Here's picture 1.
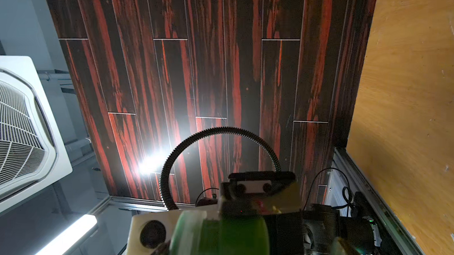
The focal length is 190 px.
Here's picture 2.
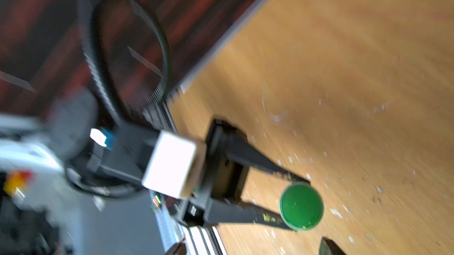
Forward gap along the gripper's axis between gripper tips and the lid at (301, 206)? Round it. About 2 inches.
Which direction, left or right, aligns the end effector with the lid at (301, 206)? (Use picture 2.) Right.
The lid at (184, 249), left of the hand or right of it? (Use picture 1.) Left.
